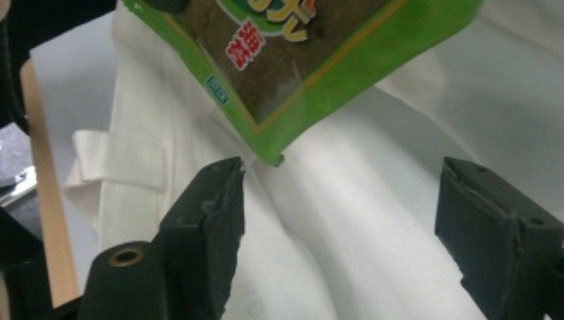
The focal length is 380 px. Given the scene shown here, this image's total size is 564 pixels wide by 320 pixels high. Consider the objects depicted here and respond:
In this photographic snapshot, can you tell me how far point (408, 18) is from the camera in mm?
84

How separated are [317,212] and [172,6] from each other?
0.474 feet

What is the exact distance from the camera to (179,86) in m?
0.230

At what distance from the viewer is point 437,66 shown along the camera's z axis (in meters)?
0.210

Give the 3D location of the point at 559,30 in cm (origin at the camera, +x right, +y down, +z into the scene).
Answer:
(10.1, -4.8, 12.9)

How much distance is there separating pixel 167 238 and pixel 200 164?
149 millimetres

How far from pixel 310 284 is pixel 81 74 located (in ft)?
1.079

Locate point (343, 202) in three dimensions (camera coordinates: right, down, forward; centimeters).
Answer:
(3.9, 2.7, 23.6)

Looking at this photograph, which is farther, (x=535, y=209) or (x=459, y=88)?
(x=459, y=88)

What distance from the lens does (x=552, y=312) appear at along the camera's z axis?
0.066 meters

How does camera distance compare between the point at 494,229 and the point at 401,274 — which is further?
the point at 401,274

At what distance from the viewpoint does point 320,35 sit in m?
0.106

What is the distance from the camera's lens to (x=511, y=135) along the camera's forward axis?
190mm

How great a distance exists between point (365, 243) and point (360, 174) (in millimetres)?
47

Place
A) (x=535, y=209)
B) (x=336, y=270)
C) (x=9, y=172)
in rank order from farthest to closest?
1. (x=9, y=172)
2. (x=336, y=270)
3. (x=535, y=209)

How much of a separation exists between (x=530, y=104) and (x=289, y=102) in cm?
13.4

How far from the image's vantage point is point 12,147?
4.620 ft

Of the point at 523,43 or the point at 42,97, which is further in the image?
the point at 42,97

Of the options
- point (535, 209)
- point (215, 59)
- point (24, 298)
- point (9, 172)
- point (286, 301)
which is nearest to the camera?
point (535, 209)

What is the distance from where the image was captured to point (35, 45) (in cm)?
47.2

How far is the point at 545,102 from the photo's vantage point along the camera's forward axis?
172mm

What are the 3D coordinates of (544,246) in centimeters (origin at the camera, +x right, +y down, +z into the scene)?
(4.9, 1.6, 6.5)
